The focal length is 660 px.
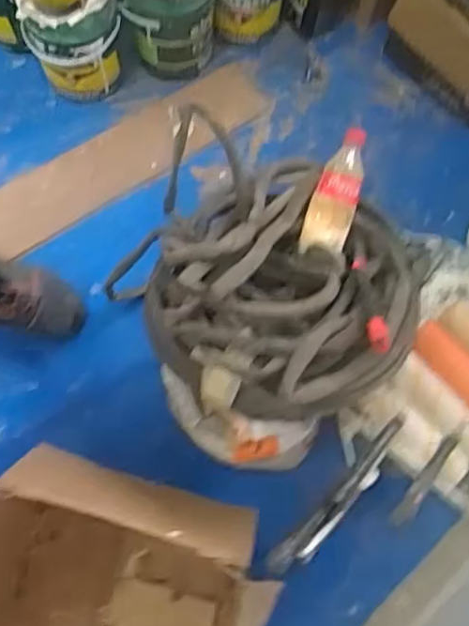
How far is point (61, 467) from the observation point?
0.939 m

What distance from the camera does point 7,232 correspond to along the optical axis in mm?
1262

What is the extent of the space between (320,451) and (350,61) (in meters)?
0.849

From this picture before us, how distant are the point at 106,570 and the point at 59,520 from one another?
10.7 cm

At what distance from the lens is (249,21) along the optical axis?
1.319 meters

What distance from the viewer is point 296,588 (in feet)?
3.710

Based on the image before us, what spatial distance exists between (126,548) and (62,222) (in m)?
0.587

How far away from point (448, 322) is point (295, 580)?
0.496 meters

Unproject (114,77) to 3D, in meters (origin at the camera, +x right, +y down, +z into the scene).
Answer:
(-0.247, -0.485, 1.308)

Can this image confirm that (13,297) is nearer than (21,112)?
Yes

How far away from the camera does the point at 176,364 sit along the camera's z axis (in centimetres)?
86.5

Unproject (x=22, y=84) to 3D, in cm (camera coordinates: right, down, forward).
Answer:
(-45.1, -48.4, 135.3)

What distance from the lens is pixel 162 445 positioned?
1172 mm

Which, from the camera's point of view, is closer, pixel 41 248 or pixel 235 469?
pixel 235 469

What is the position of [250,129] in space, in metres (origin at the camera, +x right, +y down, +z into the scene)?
(0.035, -0.391, 1.357)

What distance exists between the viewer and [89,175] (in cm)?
128.0

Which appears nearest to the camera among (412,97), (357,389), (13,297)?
(357,389)

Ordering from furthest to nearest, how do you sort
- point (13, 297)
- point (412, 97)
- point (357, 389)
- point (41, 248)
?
point (412, 97), point (41, 248), point (13, 297), point (357, 389)

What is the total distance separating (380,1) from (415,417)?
894 mm

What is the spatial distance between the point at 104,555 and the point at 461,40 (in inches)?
45.19

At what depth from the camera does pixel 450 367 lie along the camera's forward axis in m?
0.958

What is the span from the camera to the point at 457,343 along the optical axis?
0.958 m

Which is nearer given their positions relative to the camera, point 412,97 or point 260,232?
point 260,232
